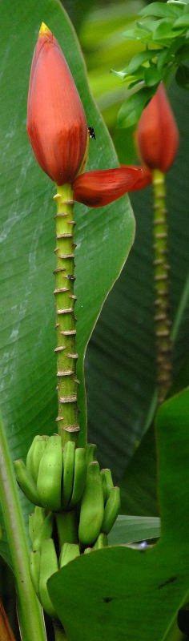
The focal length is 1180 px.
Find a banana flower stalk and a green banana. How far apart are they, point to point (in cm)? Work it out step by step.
Banana flower stalk: pixel (72, 183), depth: about 94.5 cm
Green banana: pixel (91, 506), depth: about 96.1 cm
Gap across the image: about 26.2 cm
Depth gap = 96.1 - 94.5 = 1.6 cm
Total distance = sqrt(gap across the image^2 + depth gap^2) = sqrt(26.2^2 + 1.6^2) = 26.2 cm
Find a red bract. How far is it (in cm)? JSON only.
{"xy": [54, 112], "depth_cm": 92.0}
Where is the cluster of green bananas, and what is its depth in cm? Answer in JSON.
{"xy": [64, 506], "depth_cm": 95.4}
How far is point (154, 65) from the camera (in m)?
1.053
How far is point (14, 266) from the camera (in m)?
1.246
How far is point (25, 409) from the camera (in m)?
1.210
